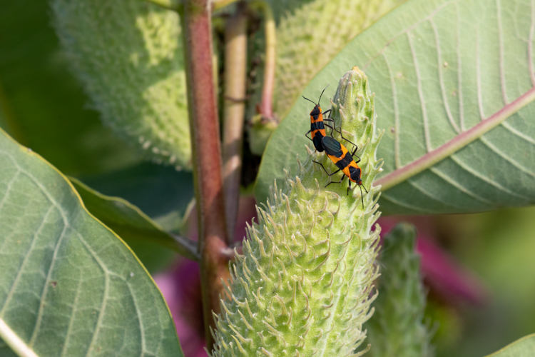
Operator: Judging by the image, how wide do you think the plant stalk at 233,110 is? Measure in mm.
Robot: 6mm
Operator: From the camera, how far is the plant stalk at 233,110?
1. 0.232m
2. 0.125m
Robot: 1
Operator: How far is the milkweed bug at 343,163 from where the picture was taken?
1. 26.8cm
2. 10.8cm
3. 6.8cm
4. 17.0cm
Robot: 4
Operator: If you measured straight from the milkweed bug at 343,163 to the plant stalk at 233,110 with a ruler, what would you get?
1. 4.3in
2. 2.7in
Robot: 2
